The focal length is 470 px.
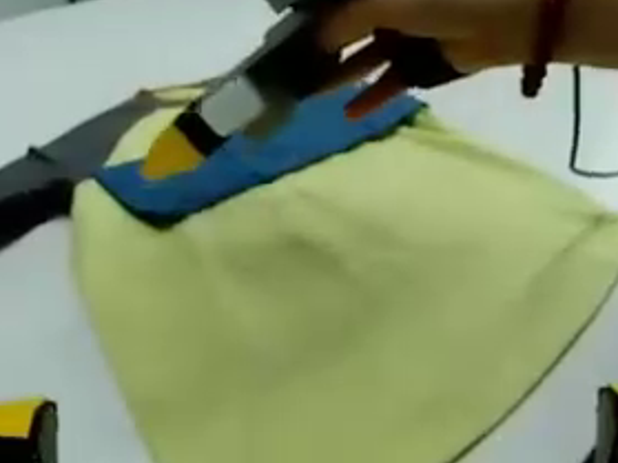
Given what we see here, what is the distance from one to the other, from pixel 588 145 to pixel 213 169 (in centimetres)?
38.0

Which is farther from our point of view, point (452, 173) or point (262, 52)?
point (452, 173)

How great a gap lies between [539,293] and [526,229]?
6.6cm

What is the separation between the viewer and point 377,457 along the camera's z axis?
0.187 metres

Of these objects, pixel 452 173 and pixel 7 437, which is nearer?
pixel 7 437

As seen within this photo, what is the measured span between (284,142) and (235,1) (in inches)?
25.57

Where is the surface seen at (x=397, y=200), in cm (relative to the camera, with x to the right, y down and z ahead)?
(6.4, -2.2, 33.6)

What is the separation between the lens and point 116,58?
22.75 inches

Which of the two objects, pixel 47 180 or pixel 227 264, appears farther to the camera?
pixel 47 180

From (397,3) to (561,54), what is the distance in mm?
80

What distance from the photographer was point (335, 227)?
1.014 feet

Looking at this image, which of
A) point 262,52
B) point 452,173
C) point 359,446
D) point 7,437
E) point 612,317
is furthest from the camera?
point 452,173

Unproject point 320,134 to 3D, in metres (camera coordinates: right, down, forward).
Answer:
(0.010, -0.084, 0.404)

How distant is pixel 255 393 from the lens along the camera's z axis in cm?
21.2

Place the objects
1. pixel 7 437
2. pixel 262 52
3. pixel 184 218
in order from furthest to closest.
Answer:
pixel 184 218
pixel 262 52
pixel 7 437

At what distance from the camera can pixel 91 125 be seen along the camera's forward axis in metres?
0.412

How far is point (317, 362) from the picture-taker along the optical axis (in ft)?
0.747

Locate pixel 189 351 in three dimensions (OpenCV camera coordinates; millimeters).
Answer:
(-60, 61, 228)

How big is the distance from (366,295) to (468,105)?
0.323 m

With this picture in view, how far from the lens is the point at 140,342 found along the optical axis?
9.08 inches

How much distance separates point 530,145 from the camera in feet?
1.390

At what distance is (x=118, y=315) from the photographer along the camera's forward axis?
0.798ft

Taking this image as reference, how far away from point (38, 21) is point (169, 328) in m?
0.910
